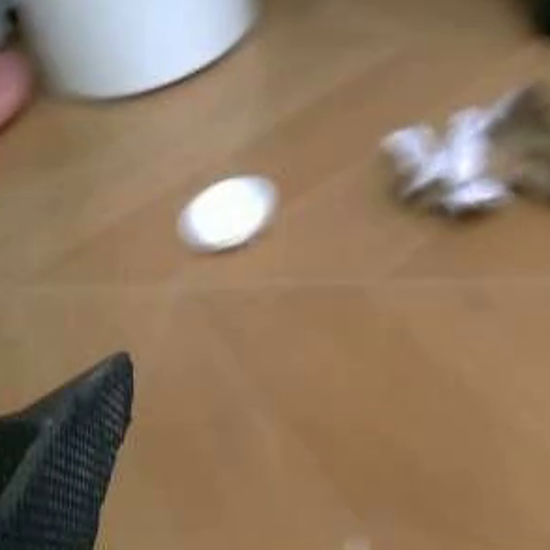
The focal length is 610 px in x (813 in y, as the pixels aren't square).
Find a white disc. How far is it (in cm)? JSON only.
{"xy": [229, 211], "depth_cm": 67.2}
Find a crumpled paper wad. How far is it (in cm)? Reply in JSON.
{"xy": [496, 151], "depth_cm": 60.7}
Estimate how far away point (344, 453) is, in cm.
47.5
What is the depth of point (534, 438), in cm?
45.7
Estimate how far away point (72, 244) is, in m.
0.703
